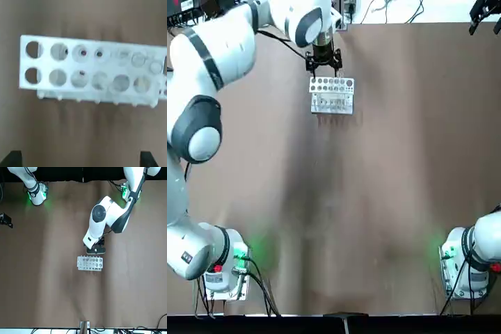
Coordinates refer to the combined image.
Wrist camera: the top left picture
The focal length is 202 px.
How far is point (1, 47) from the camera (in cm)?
35.1
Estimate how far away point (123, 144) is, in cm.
38.5
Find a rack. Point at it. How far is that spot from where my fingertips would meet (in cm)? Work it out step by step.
Where the fingertips would meet: at (82, 154), depth ~ 15.6 cm
Rack: at (102, 70), depth ~ 26.3 cm
Ahead = object depth - fingertip depth = 26.3 - 15.6 = 10.7 cm
Right of the fingertips ~ 2.1 cm
Down from the fingertips ~ -7.5 cm
Straight-line distance = sqrt(ahead**2 + right**2 + down**2) = sqrt(10.7**2 + 2.1**2 + (-7.5)**2) = 13.2 cm
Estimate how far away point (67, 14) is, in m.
0.343
